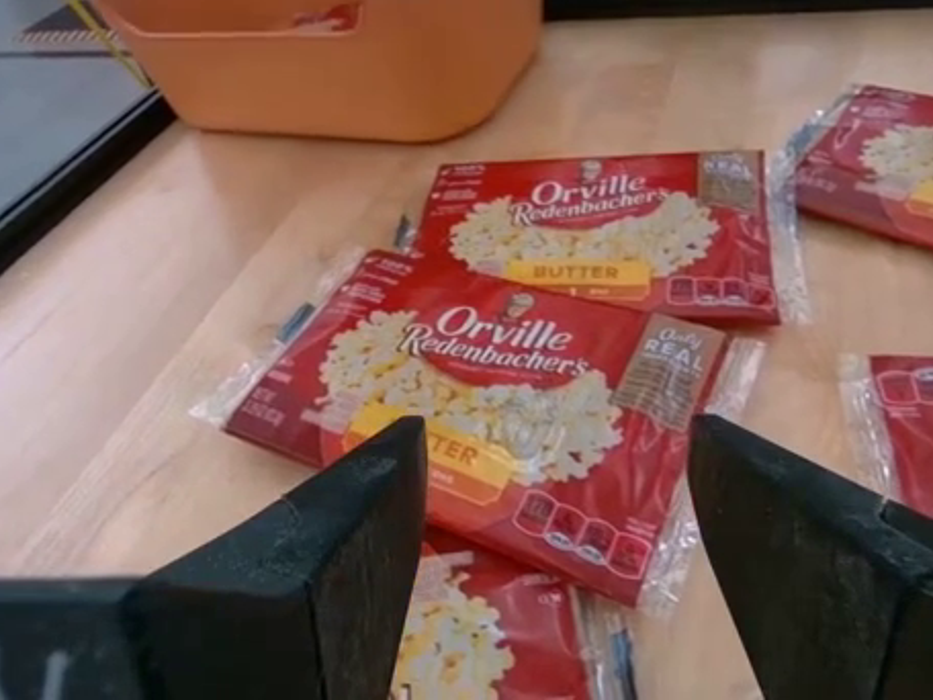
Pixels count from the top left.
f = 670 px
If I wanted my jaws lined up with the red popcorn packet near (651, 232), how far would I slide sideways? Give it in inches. 2.1 inches right to line up with the red popcorn packet near (651, 232).
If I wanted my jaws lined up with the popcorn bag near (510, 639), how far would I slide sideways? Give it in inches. 0.3 inches left to line up with the popcorn bag near (510, 639).
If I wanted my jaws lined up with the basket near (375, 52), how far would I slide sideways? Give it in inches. 3.1 inches left to line up with the basket.
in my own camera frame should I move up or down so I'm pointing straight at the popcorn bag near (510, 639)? Go down to aim at the popcorn bag near (510, 639).
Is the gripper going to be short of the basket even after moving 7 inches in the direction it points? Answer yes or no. yes
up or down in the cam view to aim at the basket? Head up to aim at the basket.
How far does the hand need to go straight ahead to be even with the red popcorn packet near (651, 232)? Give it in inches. Around 7.4 inches to go.
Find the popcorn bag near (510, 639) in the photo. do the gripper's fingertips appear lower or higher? In the photo, the gripper's fingertips appear higher than the popcorn bag near (510, 639).
